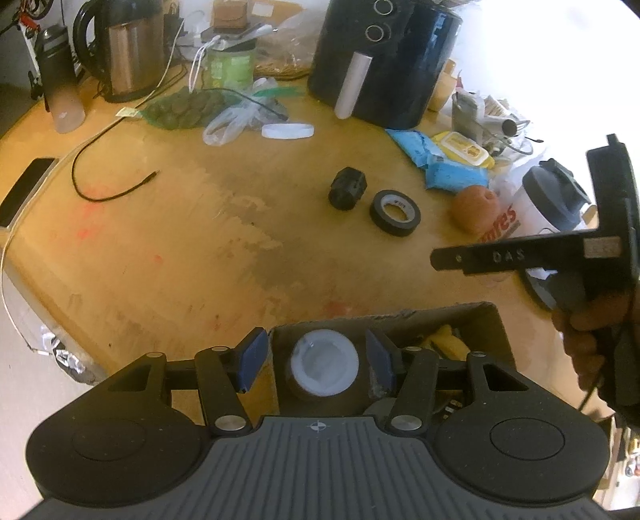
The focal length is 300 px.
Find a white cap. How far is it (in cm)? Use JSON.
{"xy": [324, 366], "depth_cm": 22.2}
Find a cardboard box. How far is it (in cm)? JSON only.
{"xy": [494, 320], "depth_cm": 26.7}
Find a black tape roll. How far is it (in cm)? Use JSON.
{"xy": [395, 213], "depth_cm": 41.5}
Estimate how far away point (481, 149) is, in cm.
50.1
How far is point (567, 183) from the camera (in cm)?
23.4
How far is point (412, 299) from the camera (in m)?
0.347
